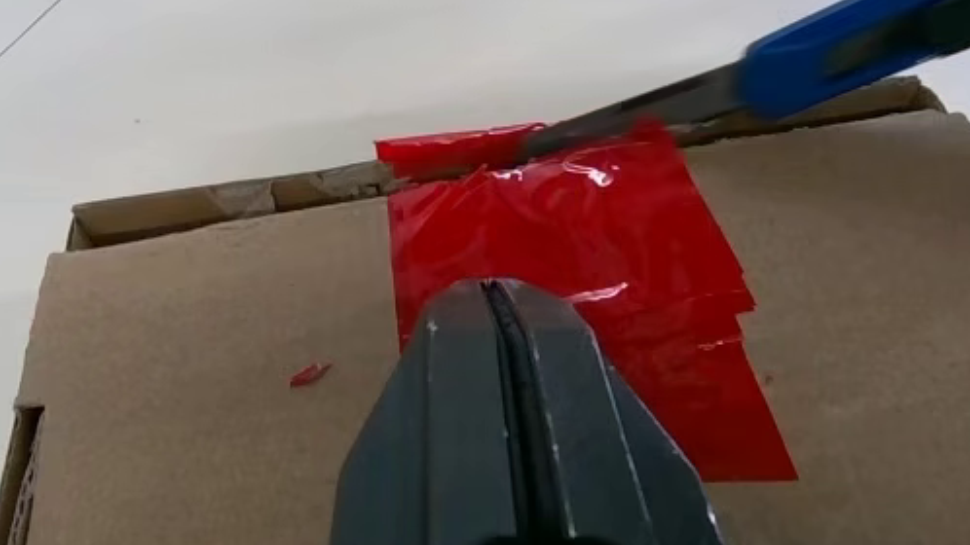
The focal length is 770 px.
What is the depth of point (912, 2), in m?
0.114
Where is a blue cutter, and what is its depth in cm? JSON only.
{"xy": [943, 8], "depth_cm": 11.3}
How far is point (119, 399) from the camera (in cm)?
10.2
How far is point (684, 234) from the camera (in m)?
0.112
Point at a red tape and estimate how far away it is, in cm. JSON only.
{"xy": [604, 226], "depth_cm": 11.4}
